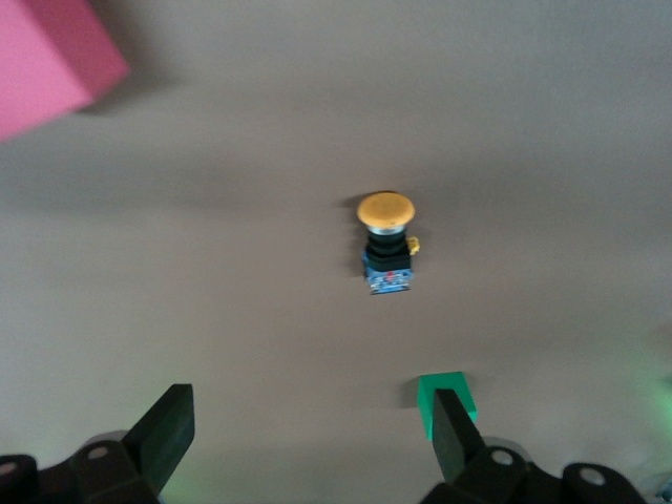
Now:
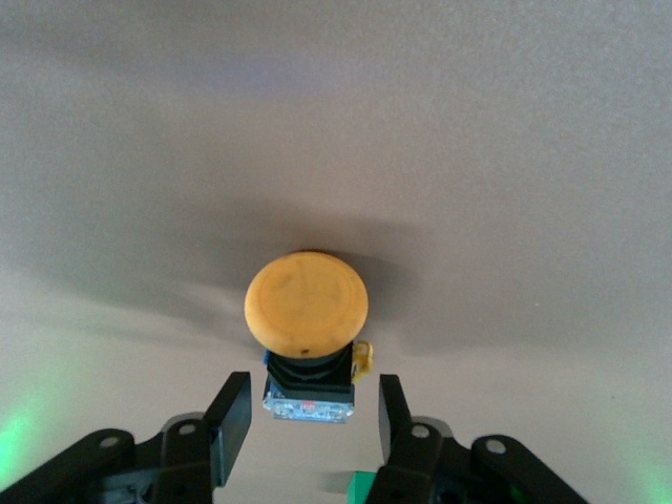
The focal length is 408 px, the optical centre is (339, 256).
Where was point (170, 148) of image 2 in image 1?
[319, 155]
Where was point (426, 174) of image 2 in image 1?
[422, 144]
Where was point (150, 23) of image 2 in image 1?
[318, 108]
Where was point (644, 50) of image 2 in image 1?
[485, 83]
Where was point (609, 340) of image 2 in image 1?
[532, 215]
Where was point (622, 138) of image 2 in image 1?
[491, 113]
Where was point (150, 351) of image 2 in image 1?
[293, 285]
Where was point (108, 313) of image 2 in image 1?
[275, 259]
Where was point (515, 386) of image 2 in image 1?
[496, 262]
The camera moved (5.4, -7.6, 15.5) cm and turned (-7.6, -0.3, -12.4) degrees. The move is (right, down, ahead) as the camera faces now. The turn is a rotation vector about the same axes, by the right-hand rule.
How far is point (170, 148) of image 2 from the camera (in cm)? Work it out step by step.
In image 1: (319, 155)
Lens distortion: small
Without the rotation = (319, 155) rotated by (7.6, 0.3, 12.4) degrees = (349, 94)
Shift in x = 349 - 170 = 179 px
Pixels from centre = 349 - 339 = 10 px
Depth = (focal length · move right - pixels from centre · move ahead) / shift = (408 · 5.4 - 10 · 15.5) / 179 = (2203.2 - 155) / 179 = 2048.2 / 179 = 11.4 cm
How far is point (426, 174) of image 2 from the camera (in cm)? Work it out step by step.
In image 1: (422, 144)
Lens distortion: small
Without the rotation = (422, 144) rotated by (7.6, 0.3, 12.4) degrees = (457, 106)
Shift in y = 106 - 174 = -68 px
Pixels from centre = 106 - 256 = -150 px
Depth = (focal length · move down - pixels from centre · move ahead) / shift = (408 · (-7.6) - (-150) · 15.5) / (-68) = (-3100.8 - (-2325)) / (-68) = -775.8 / (-68) = 11.4 cm
